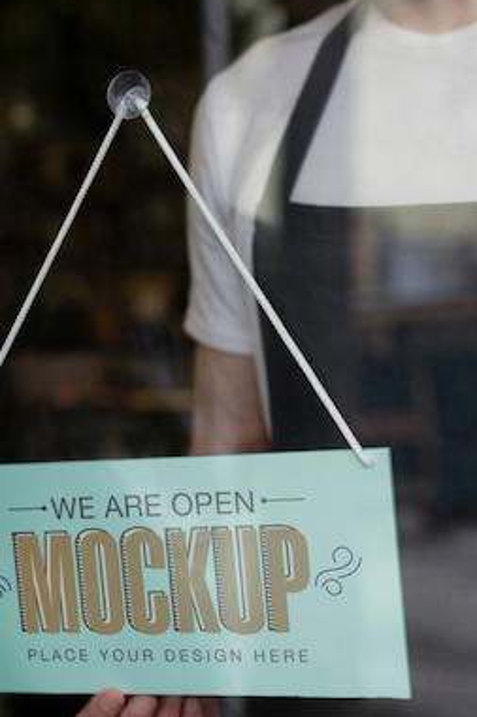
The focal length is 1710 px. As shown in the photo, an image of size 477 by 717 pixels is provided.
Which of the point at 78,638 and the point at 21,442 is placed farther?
the point at 21,442

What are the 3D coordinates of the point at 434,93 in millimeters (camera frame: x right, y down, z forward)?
(123, -167, 1087)

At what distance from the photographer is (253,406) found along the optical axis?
122 cm

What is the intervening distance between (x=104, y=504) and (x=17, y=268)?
75 centimetres

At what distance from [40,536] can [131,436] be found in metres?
1.16

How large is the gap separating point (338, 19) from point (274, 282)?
0.67ft

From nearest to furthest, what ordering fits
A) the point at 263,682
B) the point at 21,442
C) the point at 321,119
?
the point at 263,682, the point at 321,119, the point at 21,442

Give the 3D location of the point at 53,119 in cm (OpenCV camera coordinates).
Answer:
(-24, -31, 223)

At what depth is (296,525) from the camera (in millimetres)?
965

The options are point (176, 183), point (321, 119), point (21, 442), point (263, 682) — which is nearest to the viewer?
point (263, 682)

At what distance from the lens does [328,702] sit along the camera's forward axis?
1142mm

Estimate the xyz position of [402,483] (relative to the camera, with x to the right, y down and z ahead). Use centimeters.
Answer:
(10, 8, 107)

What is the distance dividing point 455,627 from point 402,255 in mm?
238

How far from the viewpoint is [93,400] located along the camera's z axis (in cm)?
236

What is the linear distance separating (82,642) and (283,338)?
0.23 meters

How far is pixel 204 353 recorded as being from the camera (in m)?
1.31

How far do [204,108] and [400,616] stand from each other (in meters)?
0.45

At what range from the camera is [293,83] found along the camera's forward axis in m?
1.20

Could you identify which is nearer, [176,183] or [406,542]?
[406,542]

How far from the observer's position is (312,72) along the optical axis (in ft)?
3.89

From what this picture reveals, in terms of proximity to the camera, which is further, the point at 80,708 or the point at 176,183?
the point at 176,183

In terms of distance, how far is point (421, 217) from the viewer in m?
1.09

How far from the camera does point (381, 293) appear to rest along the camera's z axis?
3.63ft
